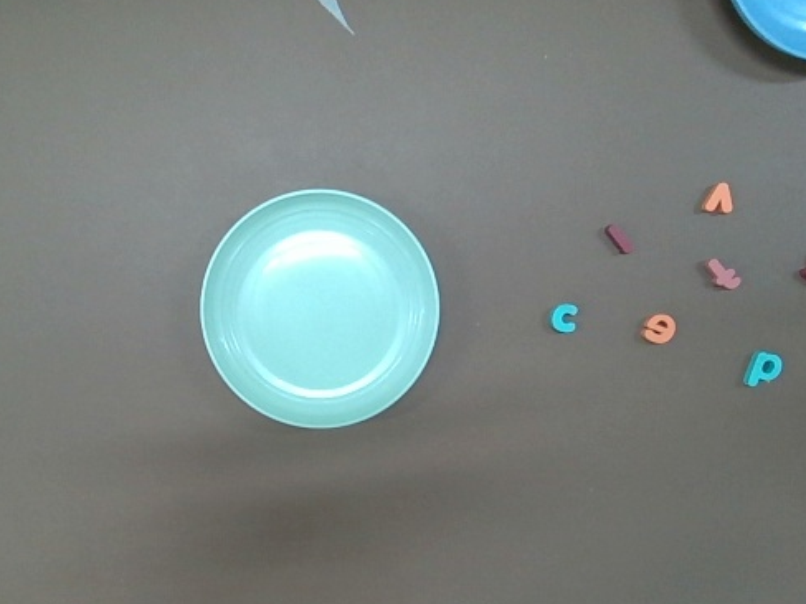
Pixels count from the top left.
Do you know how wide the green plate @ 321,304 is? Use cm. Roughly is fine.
20 centimetres
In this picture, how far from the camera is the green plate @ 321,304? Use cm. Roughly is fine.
55 centimetres
